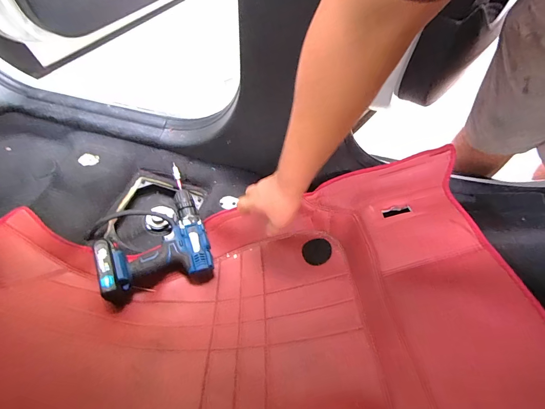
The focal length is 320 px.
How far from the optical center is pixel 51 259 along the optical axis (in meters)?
0.62

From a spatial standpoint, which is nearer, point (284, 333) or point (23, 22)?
point (284, 333)

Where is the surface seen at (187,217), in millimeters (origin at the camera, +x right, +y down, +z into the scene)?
(-174, 27, 644)

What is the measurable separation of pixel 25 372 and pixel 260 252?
424 millimetres

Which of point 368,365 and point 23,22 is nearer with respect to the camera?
point 368,365

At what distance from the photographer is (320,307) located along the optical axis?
21.73 inches

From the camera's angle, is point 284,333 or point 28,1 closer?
point 284,333

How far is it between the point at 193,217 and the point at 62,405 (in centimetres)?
35.4

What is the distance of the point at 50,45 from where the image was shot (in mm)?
994

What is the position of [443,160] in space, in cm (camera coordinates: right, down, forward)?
(32.4, -8.4, 59.8)

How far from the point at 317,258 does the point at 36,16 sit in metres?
0.98

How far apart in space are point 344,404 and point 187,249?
0.38 meters

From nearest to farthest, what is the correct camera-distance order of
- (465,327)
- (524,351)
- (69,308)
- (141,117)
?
(524,351)
(465,327)
(69,308)
(141,117)

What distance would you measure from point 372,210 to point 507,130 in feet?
1.12

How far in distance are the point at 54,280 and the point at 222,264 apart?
31.6 centimetres

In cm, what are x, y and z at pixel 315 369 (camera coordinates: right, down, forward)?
(6.6, 25.4, 48.6)

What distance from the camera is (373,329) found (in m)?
0.50

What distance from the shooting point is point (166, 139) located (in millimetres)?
762

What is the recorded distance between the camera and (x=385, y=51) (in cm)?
30.8

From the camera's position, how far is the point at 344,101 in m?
0.35

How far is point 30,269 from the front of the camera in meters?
0.59

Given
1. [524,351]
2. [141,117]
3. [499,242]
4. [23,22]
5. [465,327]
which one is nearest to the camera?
[524,351]

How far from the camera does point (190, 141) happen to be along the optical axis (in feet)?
2.38
